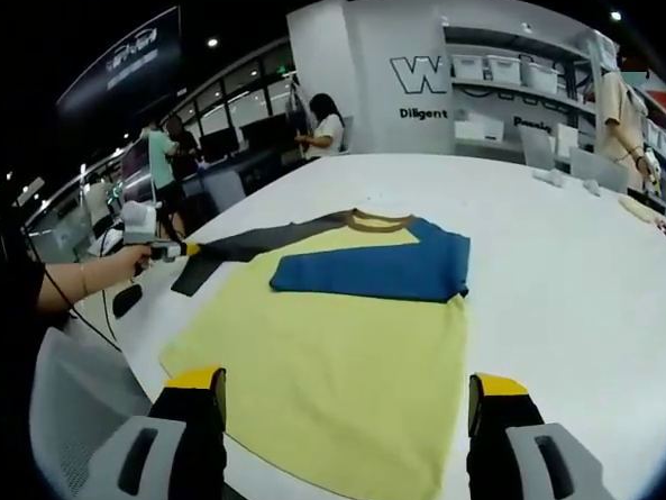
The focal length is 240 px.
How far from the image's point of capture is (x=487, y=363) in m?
0.18

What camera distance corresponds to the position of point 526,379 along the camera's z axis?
14.8 cm

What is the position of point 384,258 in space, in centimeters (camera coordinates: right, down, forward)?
(7.8, 1.3, 35.3)

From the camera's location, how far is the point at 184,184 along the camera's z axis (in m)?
2.40

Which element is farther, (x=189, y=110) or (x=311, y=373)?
(x=189, y=110)

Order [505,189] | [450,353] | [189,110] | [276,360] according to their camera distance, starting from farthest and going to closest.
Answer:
[189,110] > [505,189] > [276,360] > [450,353]

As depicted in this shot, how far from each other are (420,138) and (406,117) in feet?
0.96

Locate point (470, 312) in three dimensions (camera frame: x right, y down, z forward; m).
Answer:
(0.160, 0.072, 0.238)

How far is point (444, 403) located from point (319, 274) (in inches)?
9.53

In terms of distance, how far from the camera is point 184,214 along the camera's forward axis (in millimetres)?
2368

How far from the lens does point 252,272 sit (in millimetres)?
391

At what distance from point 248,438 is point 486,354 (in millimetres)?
250

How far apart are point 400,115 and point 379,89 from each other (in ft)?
1.28

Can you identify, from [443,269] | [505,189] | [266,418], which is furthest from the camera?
[505,189]

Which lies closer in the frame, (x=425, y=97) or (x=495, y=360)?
(x=495, y=360)

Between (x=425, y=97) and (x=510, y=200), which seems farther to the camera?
(x=425, y=97)

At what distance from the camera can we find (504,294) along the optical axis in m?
0.24

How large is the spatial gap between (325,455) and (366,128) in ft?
9.50

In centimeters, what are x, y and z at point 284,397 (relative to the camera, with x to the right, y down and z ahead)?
(-4.9, 14.2, 19.7)

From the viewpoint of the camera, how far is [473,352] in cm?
19.6

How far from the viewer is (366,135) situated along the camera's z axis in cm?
256.7

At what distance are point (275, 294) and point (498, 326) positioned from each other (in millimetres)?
296

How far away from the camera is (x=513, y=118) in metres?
1.68
